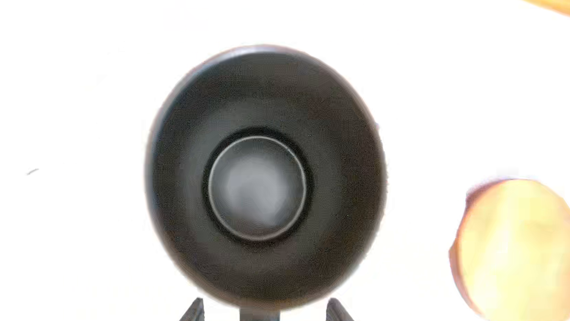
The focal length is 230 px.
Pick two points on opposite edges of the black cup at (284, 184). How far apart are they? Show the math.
Actual size: about 7.9 cm
Edge pixels: (171, 257), (376, 127)
Size in pixels = sqrt((376 - 171)^2 + (257 - 127)^2) = 243 px
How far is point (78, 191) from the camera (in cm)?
17.1
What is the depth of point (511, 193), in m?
0.18
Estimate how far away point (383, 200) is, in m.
0.08
